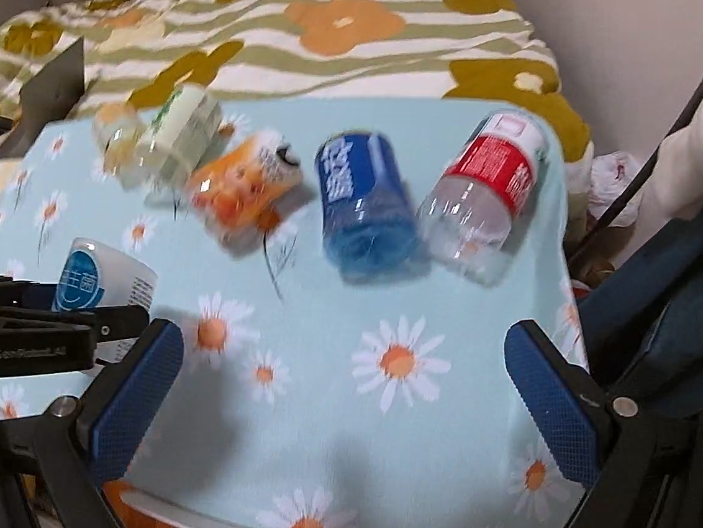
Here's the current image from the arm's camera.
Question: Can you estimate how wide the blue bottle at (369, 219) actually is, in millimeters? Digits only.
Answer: 57

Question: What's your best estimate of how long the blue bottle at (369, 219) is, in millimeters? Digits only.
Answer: 105

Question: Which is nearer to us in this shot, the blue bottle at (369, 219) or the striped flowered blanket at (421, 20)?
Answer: blue bottle

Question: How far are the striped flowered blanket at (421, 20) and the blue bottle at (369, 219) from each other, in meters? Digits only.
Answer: 0.758

